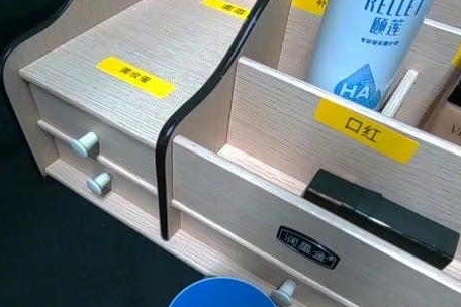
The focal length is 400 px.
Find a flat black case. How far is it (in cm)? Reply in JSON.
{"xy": [384, 218], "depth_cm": 20.0}
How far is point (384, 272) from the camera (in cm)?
16.5
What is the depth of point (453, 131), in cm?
19.7
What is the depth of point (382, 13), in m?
0.165
